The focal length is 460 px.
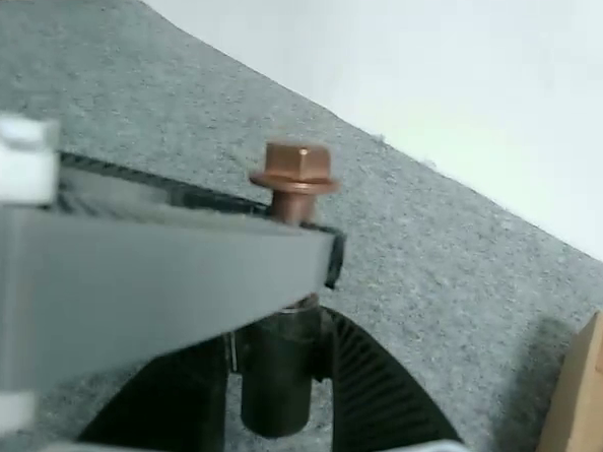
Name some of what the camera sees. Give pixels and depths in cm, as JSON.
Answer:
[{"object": "dark sleeve", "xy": [272, 390], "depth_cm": 11.5}, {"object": "bolt", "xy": [296, 172], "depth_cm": 9.4}]

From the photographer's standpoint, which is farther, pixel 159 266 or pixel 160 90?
pixel 160 90

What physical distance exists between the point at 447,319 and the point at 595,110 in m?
0.229

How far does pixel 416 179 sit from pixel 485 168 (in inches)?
2.70

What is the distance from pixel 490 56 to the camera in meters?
0.412

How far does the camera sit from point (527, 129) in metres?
0.417

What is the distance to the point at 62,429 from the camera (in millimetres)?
194

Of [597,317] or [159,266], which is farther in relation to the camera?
[597,317]

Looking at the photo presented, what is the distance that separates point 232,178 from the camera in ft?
1.226

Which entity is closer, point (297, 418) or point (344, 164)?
point (297, 418)

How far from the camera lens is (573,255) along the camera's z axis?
41.1cm

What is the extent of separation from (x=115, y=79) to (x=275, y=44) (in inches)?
7.54

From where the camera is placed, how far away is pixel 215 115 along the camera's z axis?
45.9cm

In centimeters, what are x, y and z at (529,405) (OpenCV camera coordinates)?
(13.2, 10.4, 26.4)

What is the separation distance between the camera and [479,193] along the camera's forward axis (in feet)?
1.511

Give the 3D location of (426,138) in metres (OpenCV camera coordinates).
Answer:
(0.131, -0.091, 0.477)

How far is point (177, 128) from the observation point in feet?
1.373

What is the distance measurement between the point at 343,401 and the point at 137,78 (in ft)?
1.547
